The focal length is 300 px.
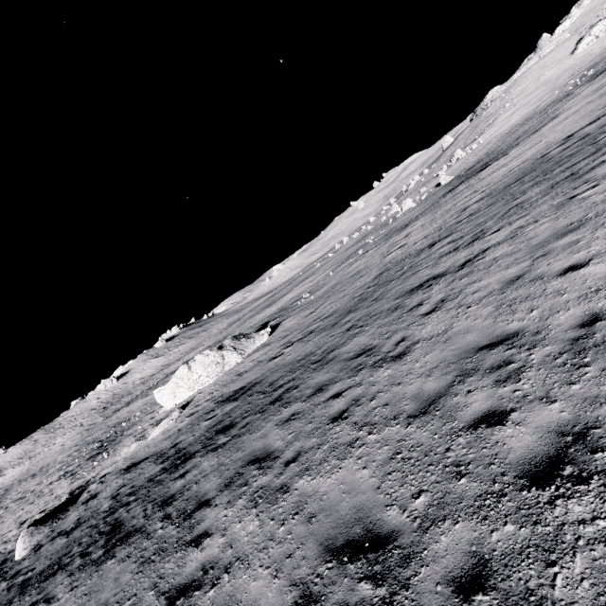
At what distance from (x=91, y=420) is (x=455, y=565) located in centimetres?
6943

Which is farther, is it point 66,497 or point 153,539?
point 66,497

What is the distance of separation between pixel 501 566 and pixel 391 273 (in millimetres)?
13964

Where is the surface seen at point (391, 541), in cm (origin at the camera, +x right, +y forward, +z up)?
(104, 358, -281)

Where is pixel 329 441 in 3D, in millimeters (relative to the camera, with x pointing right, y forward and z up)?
(531, 6180, -2829)

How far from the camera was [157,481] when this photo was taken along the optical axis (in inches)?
415

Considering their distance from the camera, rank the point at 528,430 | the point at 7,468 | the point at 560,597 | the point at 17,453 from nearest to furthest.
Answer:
the point at 560,597 < the point at 528,430 < the point at 7,468 < the point at 17,453

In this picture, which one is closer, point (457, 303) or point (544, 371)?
point (544, 371)

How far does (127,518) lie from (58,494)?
16.3 metres

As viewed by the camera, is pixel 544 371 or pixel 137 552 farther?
pixel 137 552

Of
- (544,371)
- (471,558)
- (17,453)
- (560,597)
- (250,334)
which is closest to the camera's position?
(560,597)

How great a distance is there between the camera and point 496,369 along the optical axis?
5.01 m

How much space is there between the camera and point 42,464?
4375 cm

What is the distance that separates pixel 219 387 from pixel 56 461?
113 feet

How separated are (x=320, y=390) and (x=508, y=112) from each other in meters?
69.2

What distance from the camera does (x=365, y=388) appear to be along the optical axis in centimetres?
722

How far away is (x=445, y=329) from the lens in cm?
726

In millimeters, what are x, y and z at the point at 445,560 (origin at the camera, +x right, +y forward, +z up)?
(1438, 3057, -2593)

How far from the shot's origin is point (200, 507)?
7.05 metres

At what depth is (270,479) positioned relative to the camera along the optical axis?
20.6ft

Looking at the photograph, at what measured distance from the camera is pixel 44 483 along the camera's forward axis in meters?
28.3

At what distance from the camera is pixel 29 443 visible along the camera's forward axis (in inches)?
2419

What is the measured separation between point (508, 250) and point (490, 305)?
9.86 ft
